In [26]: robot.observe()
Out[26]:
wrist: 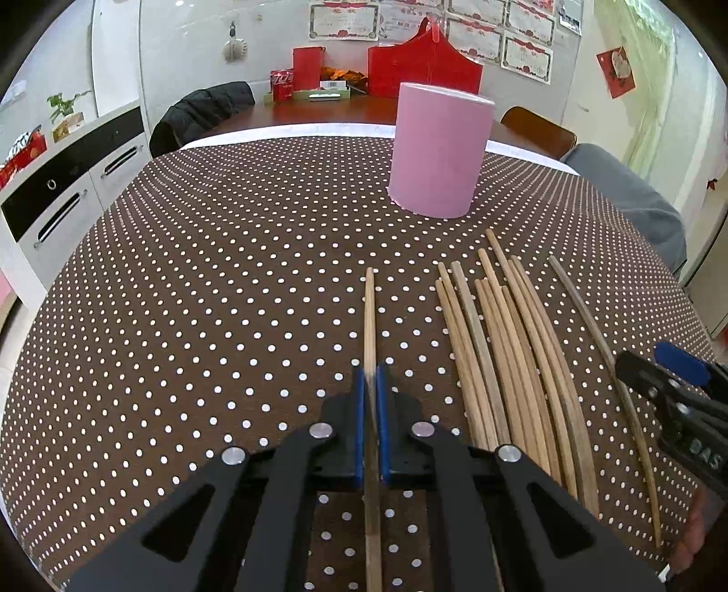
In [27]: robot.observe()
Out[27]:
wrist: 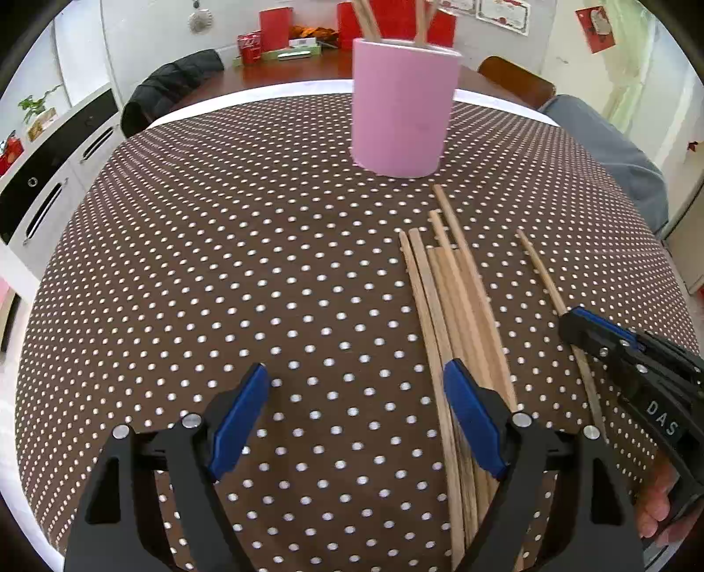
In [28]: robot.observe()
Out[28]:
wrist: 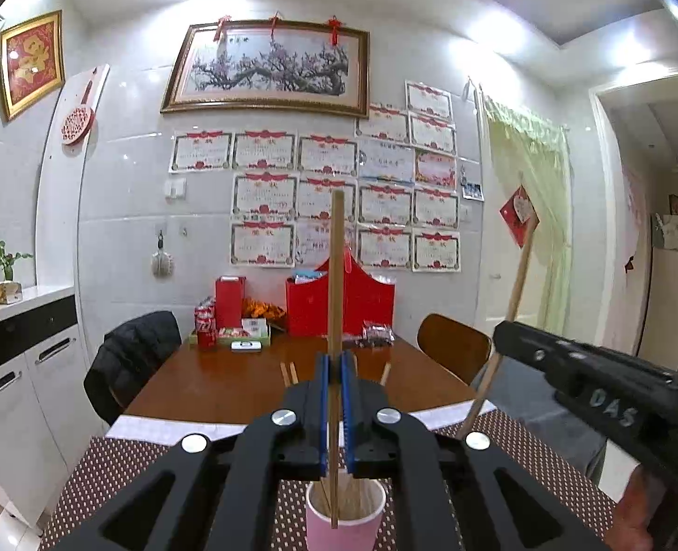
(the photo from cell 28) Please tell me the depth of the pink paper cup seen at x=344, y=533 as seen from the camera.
18.9 cm
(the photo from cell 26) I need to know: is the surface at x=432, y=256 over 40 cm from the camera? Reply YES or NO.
NO
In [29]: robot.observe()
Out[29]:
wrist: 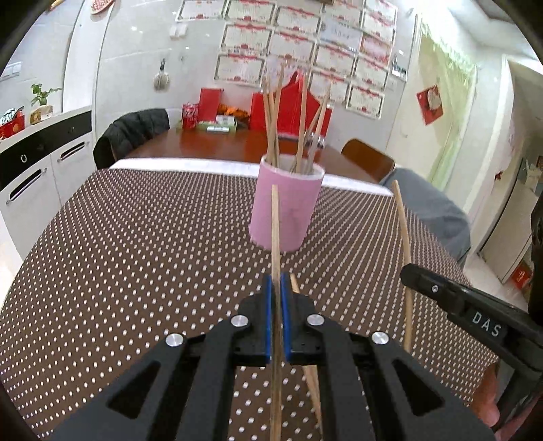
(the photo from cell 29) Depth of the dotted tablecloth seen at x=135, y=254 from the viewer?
21.7 cm
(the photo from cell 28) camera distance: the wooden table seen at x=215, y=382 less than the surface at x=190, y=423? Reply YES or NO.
NO
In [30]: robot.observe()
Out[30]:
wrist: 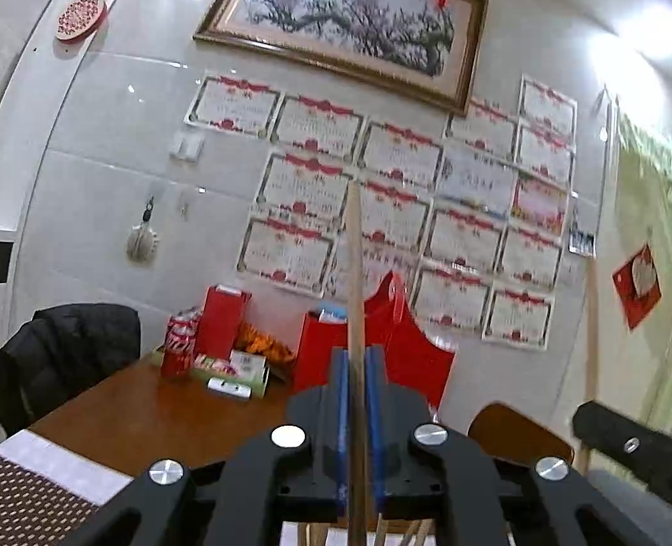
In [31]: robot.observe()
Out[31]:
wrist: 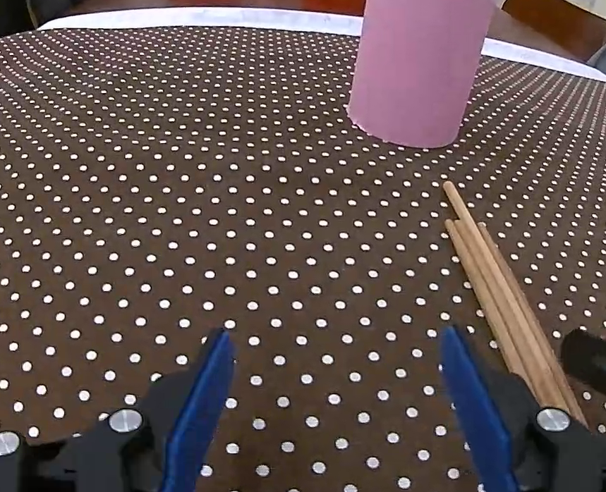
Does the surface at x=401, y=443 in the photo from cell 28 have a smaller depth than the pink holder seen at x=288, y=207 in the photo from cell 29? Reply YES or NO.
YES
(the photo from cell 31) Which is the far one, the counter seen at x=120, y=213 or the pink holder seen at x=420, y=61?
The pink holder
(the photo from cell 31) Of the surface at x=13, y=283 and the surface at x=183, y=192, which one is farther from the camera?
The surface at x=183, y=192
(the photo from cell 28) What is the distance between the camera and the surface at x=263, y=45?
105.6 cm
